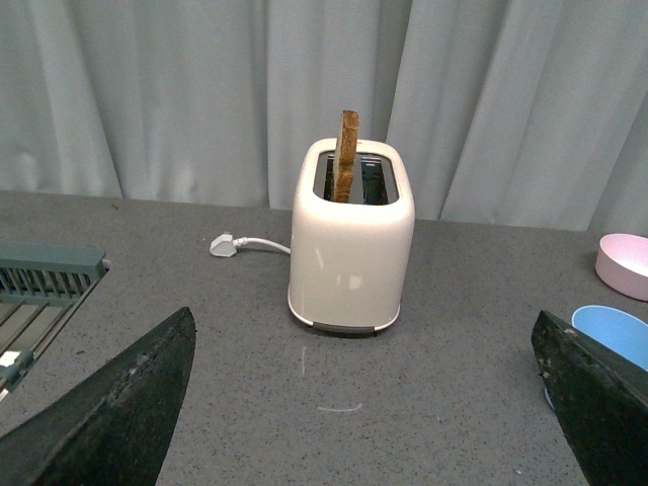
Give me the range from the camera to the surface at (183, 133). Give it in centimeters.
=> 67 centimeters or so.
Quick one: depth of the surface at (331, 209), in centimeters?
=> Roughly 39 centimeters.
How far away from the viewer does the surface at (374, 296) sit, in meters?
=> It's 0.44 meters away.
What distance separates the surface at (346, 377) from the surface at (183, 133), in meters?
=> 0.49 meters or so.
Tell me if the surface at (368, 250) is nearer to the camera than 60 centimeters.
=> yes
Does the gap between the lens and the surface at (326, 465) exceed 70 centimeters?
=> no
